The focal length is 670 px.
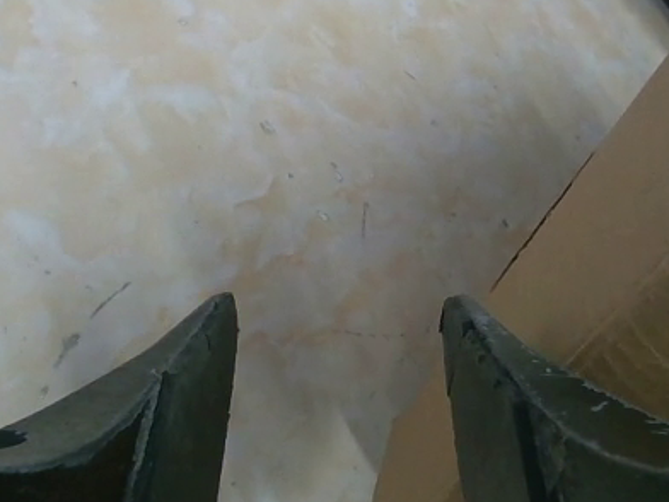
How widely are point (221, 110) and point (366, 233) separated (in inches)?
3.33

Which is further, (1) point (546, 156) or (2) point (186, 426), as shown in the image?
(1) point (546, 156)

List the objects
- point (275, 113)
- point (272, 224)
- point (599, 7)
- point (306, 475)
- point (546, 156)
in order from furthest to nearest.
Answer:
point (599, 7) > point (546, 156) > point (275, 113) > point (272, 224) > point (306, 475)

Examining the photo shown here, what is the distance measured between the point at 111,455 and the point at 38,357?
0.529 ft

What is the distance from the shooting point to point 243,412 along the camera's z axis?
24.3cm

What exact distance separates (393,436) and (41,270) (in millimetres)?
144

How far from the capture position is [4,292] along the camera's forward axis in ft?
0.72

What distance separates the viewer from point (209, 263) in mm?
260

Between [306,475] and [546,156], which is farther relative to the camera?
[546,156]

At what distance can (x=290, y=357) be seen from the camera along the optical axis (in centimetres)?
26.1

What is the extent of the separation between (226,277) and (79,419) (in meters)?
0.18

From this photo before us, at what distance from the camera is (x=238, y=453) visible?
0.24 metres

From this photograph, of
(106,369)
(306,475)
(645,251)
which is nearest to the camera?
(645,251)

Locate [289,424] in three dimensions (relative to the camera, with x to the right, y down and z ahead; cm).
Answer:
(-1.7, 6.4, 25.0)

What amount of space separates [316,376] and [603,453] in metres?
0.20

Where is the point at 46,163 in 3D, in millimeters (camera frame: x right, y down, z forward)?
(-105, -32, 243)

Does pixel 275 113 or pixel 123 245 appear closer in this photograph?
pixel 123 245

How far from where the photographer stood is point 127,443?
0.08 metres

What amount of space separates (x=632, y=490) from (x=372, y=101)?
303 millimetres

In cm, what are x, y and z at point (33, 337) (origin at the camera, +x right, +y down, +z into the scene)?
(-9.8, 2.8, 21.8)

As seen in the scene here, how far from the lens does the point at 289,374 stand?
25.8 cm

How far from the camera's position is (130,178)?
0.26 meters

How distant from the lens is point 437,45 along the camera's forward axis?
0.39m
